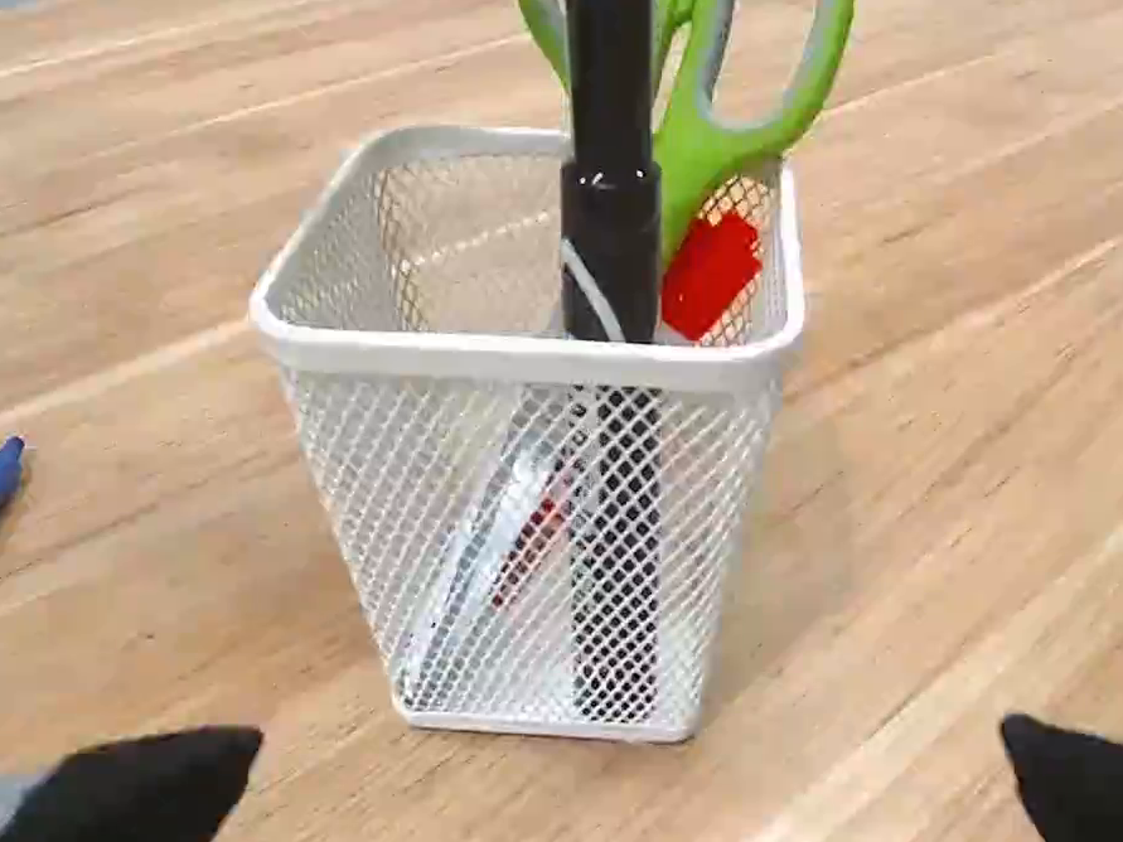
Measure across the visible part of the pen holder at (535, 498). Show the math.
Real size ≈ 13.5 cm
Opposite edges: (500, 730), (539, 131)
Size in the image = √((539 − 500)² + (730 − 131)²) = 600 px
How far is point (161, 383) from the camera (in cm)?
39.3
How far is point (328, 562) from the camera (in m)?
0.32
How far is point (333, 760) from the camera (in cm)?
26.7
